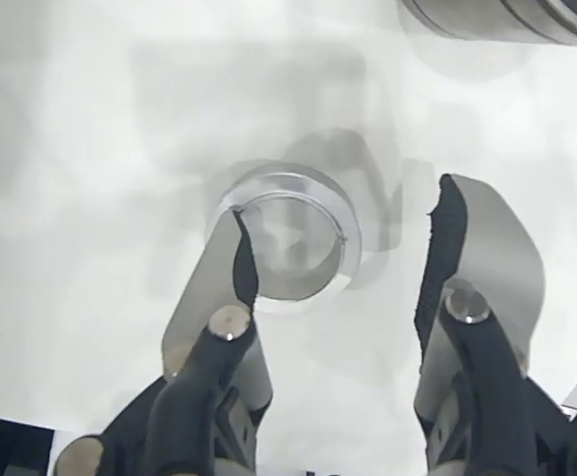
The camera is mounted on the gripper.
Query: Between point <282, 98> and point <196, 449>, which is further from where the shot was taken?
Result: Point <282, 98>
Query: Estimate how far from the lens point <258, 68> is. Roughly is fine.
Result: About 5 inches
Query: Estimate how far from the lens point <145, 457> is. Roughly is fine.
Result: About 3 inches
Query: What's the distance from my viewpoint to point <548, 351>? Roughly is fine.
Result: About 7 inches
Query: Say the depth of point <501, 189>. Roughly is fine.
Result: About 6 inches
Query: Estimate, in the real 3D scene, the distance from point <282, 98> to point <501, 189>. Roughly is fine.
Result: About 3 inches
Query: what depth is point <439, 101> at
Roughly is fine.
Result: About 5 inches
